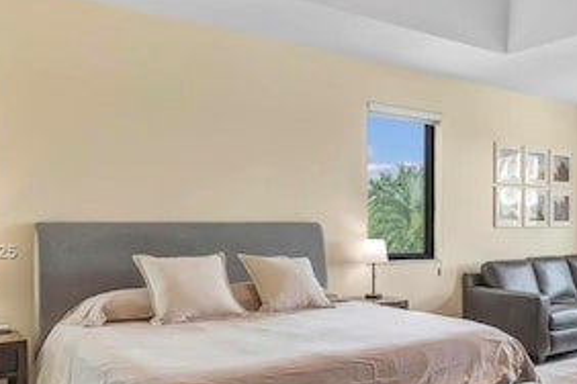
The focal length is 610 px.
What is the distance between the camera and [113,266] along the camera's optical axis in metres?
4.11

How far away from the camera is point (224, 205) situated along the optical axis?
466 cm

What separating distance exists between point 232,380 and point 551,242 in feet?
17.8

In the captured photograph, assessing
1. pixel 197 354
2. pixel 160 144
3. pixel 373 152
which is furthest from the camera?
pixel 373 152

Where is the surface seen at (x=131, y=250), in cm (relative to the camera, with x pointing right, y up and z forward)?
(-96, -39, 418)

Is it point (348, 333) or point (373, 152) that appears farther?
point (373, 152)

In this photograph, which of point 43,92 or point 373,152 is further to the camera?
point 373,152

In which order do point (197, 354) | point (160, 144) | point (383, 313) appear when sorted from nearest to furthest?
point (197, 354)
point (383, 313)
point (160, 144)

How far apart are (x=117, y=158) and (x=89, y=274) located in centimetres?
79

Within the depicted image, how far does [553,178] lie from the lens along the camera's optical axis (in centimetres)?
666

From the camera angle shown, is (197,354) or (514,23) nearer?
(197,354)

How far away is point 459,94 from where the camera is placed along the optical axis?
5947mm

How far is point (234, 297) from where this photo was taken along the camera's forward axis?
4014 mm

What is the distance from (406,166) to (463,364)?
126 inches

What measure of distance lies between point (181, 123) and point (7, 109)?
102 centimetres

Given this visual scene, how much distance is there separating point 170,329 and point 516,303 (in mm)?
3182

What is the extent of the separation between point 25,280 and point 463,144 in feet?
13.0

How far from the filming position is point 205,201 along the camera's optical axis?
4592mm

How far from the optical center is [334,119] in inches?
204

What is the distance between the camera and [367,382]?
8.24ft

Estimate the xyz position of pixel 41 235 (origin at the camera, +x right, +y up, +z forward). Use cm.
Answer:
(-140, -28, 394)

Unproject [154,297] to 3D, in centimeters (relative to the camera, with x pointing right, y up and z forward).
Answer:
(-74, -62, 371)

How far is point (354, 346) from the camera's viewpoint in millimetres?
2720
